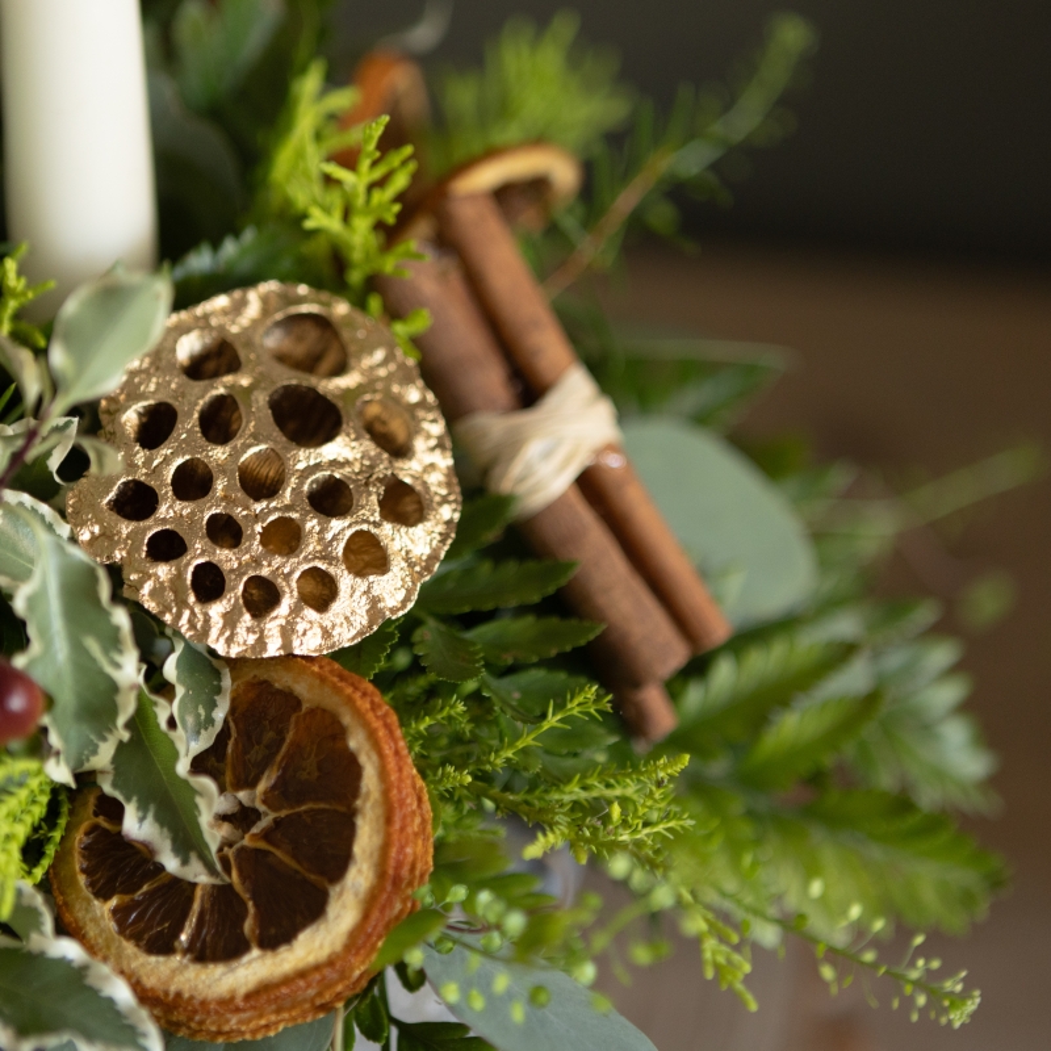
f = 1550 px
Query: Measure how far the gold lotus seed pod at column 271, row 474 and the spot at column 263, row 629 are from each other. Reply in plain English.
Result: The straight-line distance between the gold lotus seed pod at column 271, row 474 and the spot at column 263, row 629 is 24 millimeters.
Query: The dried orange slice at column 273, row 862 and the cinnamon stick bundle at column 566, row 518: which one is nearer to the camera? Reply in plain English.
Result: Comparing the dried orange slice at column 273, row 862 with the cinnamon stick bundle at column 566, row 518, the nearer to the camera is the dried orange slice.
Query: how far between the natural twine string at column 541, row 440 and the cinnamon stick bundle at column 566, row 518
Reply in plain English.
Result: distance from the natural twine string at column 541, row 440 to the cinnamon stick bundle at column 566, row 518 is roughly 14 millimeters
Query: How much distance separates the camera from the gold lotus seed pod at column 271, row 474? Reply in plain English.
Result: The gold lotus seed pod at column 271, row 474 is at a depth of 224 millimeters.
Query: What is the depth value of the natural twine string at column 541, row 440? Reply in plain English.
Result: The natural twine string at column 541, row 440 appears at a camera distance of 248 millimeters.
